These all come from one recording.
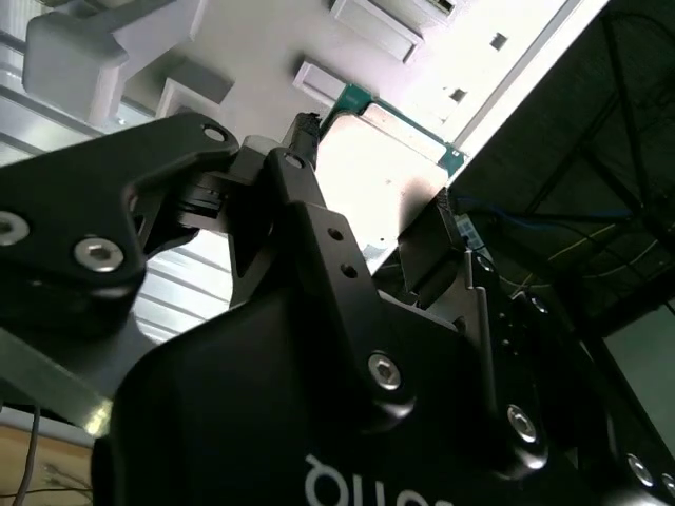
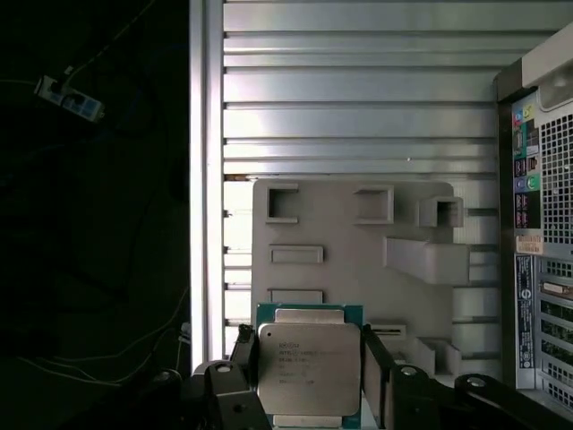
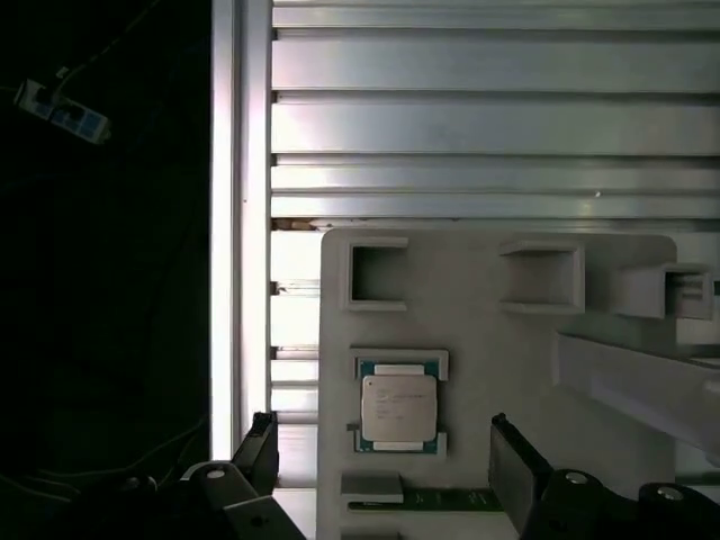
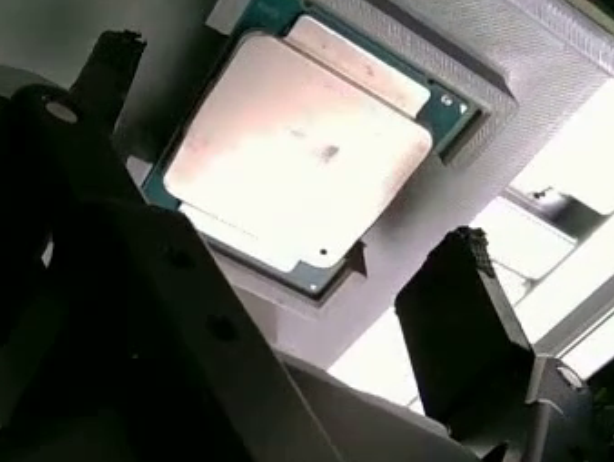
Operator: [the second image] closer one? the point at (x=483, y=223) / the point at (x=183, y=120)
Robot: the point at (x=483, y=223)
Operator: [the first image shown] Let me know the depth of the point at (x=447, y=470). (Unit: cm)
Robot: 6.8 cm
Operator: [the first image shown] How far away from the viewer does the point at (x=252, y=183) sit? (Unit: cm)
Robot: 10.6 cm
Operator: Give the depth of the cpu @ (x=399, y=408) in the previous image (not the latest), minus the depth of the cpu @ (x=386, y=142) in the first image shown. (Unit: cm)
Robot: 12.0 cm
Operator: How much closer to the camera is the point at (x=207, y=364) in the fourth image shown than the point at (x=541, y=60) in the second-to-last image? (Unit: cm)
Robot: 20.3 cm
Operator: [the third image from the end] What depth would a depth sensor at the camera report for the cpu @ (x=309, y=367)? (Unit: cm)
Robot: 14.3 cm
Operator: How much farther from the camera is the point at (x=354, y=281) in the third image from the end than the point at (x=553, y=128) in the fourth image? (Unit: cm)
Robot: 22.6 cm
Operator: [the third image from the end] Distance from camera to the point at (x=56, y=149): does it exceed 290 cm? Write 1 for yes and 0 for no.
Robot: 0
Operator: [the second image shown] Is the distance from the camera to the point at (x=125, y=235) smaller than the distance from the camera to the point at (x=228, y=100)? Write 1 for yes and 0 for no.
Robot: 0
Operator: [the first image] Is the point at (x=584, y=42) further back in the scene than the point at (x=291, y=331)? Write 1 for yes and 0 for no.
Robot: 1
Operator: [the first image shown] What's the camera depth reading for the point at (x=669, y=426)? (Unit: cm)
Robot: 100.2 cm
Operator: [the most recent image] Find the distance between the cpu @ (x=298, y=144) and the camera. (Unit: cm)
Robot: 14.0 cm
